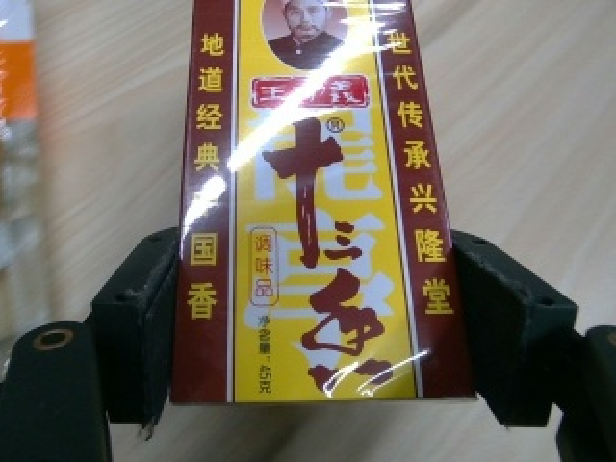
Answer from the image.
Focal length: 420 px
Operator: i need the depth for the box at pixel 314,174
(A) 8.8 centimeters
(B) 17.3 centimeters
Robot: A
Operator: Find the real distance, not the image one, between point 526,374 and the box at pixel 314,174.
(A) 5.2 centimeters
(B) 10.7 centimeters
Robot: A
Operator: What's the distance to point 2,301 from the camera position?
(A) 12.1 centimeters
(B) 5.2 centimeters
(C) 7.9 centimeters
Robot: A
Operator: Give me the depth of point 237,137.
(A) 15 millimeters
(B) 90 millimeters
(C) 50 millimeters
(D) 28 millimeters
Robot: B
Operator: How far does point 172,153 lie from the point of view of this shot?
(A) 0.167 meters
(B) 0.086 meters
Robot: A
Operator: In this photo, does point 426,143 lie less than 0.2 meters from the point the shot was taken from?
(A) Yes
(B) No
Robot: A
